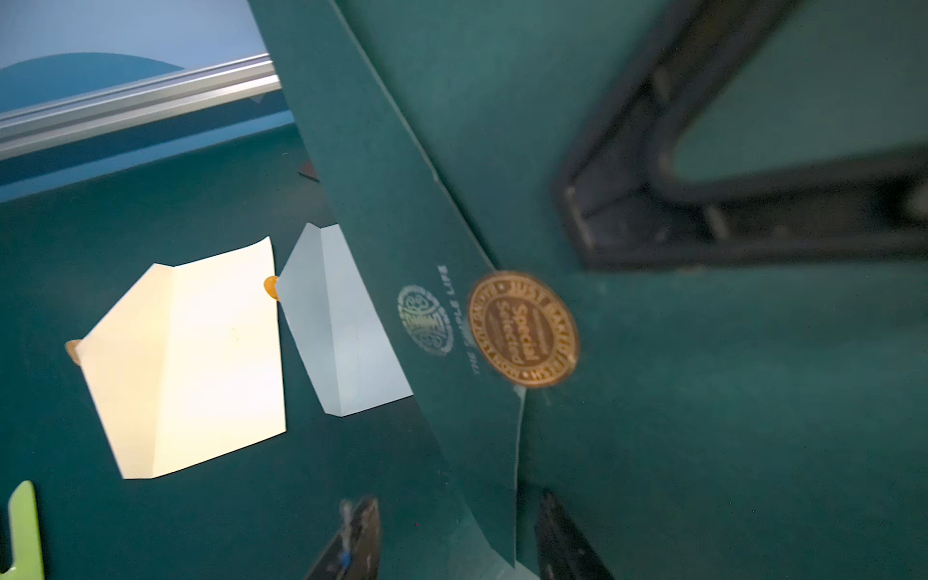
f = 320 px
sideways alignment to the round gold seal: 0.014 metres to the right
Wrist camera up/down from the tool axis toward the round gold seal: up
